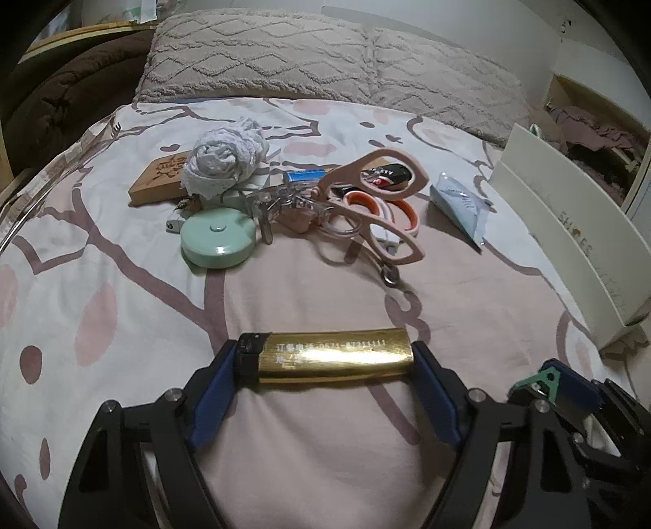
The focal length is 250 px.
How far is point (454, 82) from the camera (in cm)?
52.4
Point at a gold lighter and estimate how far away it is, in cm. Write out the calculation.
Position in the image: (349, 355)
Endpoints: (324, 332), (325, 382)
Size in the image = √((325 - 324)² + (382 - 332)²) = 50 px
Physical size ≈ 2.2 cm
Depth = focal length × physical size / size in the image = 250 × 2.2 / 50 = 11.0 cm
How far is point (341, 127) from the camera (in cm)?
32.4
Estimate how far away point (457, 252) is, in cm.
17.4
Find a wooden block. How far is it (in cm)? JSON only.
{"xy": [159, 182], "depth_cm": 15.7}
